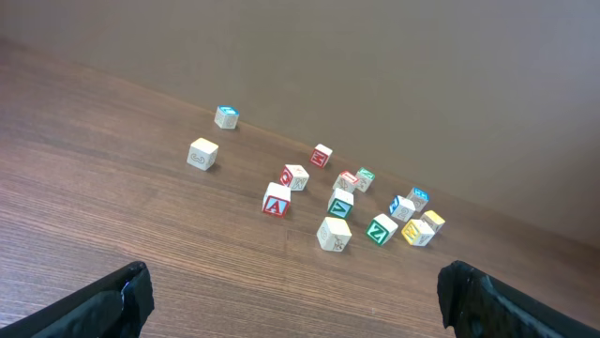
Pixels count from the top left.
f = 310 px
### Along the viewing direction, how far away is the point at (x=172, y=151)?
0.426 metres

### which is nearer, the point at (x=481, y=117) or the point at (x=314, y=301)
the point at (x=314, y=301)

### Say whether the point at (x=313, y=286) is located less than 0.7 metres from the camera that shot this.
yes

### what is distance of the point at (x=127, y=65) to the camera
0.546 metres

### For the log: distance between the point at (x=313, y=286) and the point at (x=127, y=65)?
0.505 metres

